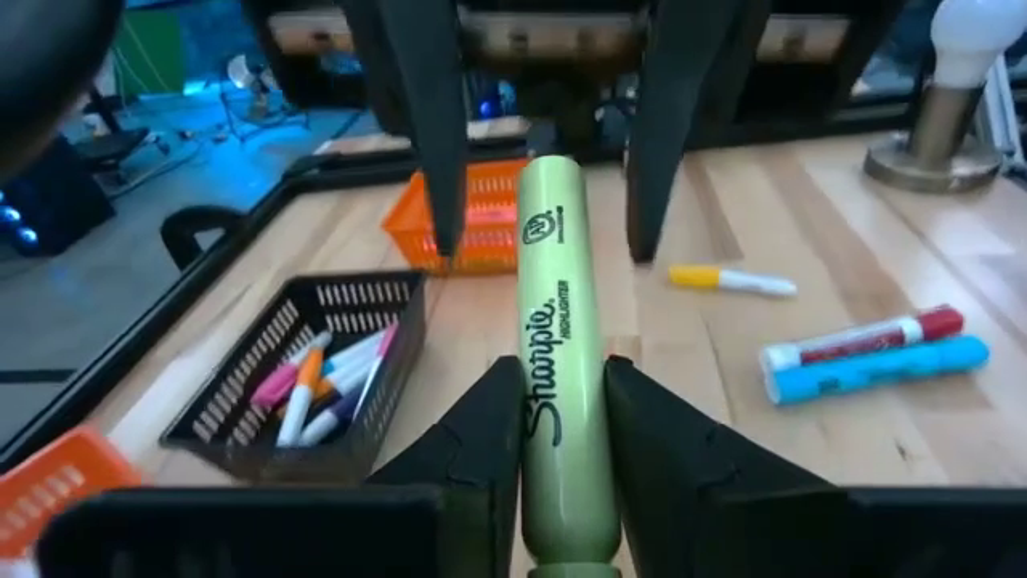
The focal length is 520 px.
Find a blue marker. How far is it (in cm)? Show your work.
Location: (957, 354)
Edge pixels: (767, 390), (987, 348)
Span in pixels = √((987 - 767)² + (390 - 348)²) = 224 px
True span ≈ 12.0 cm
Depth = focal length · true span / span in pixels = 520 · 12.0 / 224 = 27.9 cm
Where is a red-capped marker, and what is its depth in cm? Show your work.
Location: (936, 323)
Edge pixels: (761, 363), (961, 317)
Span in pixels = √((961 - 761)² + (363 - 317)²) = 205 px
True span ≈ 12.1 cm
Depth = focal length · true span / span in pixels = 520 · 12.1 / 205 = 30.7 cm
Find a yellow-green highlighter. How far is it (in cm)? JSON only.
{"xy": [568, 504], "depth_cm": 8.3}
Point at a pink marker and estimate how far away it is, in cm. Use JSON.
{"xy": [276, 386], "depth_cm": 33.3}
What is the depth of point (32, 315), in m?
2.249
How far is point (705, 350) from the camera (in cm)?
33.3
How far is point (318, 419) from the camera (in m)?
0.318
